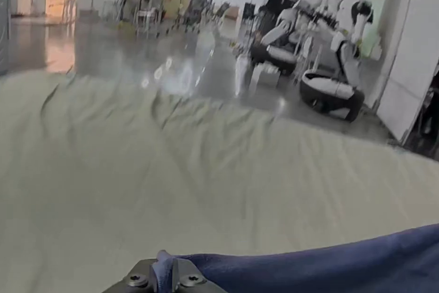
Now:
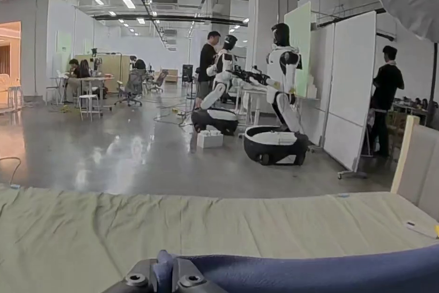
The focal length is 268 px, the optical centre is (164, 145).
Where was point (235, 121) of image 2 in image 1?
[293, 65]
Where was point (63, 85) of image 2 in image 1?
[121, 2]
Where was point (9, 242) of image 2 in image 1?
[59, 118]
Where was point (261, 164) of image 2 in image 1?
[314, 110]
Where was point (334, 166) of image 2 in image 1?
[383, 134]
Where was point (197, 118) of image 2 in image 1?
[255, 52]
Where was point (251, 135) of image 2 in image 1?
[308, 79]
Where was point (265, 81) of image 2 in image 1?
[333, 26]
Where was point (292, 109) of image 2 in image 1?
[354, 63]
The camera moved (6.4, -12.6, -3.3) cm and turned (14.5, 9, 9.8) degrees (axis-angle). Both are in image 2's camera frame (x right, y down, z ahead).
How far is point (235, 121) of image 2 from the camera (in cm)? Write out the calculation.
In image 1: (293, 65)
Lens distortion: too large to triangulate
Depth: about 391.4 cm
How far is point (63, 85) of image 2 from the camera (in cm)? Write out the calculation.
In image 1: (121, 2)
Lens distortion: too large to triangulate
Depth: about 620.4 cm
